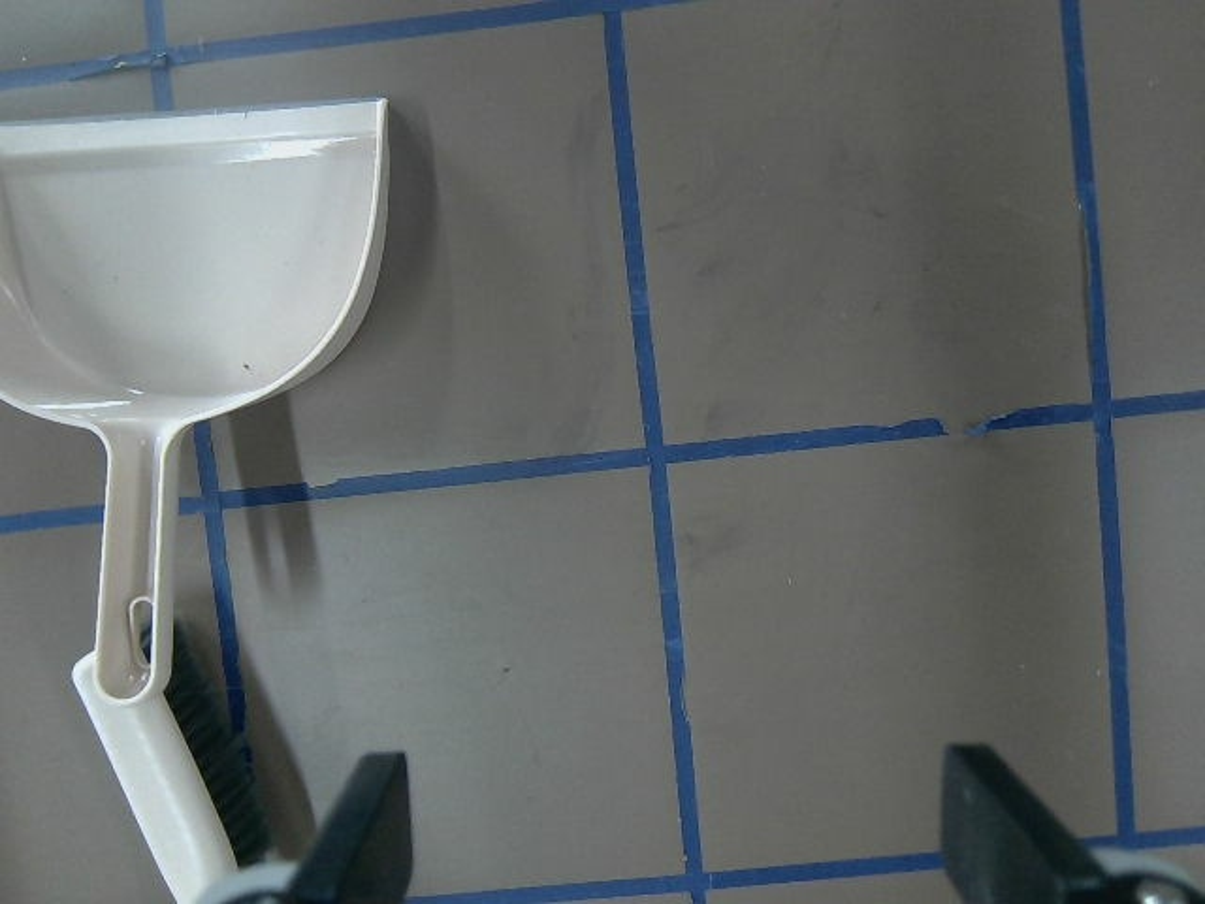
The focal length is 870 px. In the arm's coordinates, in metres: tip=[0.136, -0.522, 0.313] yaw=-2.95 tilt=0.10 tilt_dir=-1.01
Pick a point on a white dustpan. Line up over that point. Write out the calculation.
White dustpan: at (191, 258)
Where the gripper would land: (652, 556)
Error right in the image ≈ -0.242 m
Error up in the image ≈ 0.164 m
Image right, in the arm's axes = (cos(yaw), sin(yaw)) = (cos(-2.95), sin(-2.95)) = (-0.982, -0.190)
Image up, in the arm's axes = (-sin(yaw), cos(yaw)) = (0.190, -0.982)
Move = error right × image right + error up × image up = -0.242 × (-0.982, -0.190) + 0.164 × (0.190, -0.982) = (0.269, -0.115) m
New position = tip + move = (0.136, -0.522) + (0.269, -0.115) = (0.405, -0.637) m
Distance to move = √(0.269² + (-0.115)²) = 0.293 m
Lined up already (within 0.02 m)? 0.293 ≥ 0.02, so no
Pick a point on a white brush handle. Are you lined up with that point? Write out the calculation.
White brush handle: at (153, 761)
Where the gripper would land: (652, 556)
Error right in the image ≈ -0.249 m
Error up in the image ≈ -0.092 m
Image right, in the arm's axes = (cos(yaw), sin(yaw)) = (cos(-2.95), sin(-2.95)) = (-0.982, -0.190)
Image up, in the arm's axes = (-sin(yaw), cos(yaw)) = (0.190, -0.982)
Move = error right × image right + error up × image up = -0.249 × (-0.982, -0.190) + (-0.092) × (0.190, -0.982) = (0.227, 0.138) m
New position = tip + move = (0.136, -0.522) + (0.227, 0.138) = (0.363, -0.384) m
Distance to move = √(0.227² + 0.138²) = 0.266 m
Lined up (within 0.02 m)? 0.266 ≥ 0.02, so no
